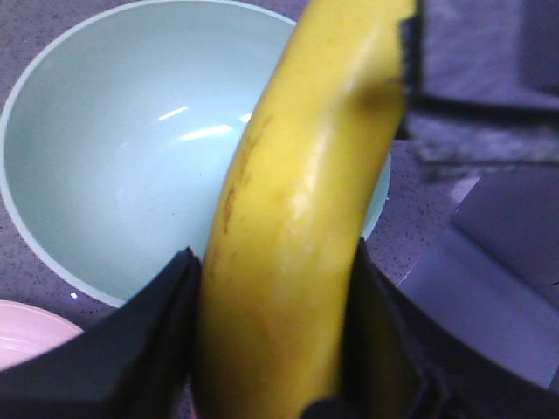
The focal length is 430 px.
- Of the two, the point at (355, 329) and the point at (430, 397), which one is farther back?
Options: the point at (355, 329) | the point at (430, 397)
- the point at (355, 329)
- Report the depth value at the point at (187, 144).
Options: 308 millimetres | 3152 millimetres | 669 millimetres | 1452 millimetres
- 308 millimetres
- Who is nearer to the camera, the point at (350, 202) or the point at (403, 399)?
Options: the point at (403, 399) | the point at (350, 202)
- the point at (403, 399)
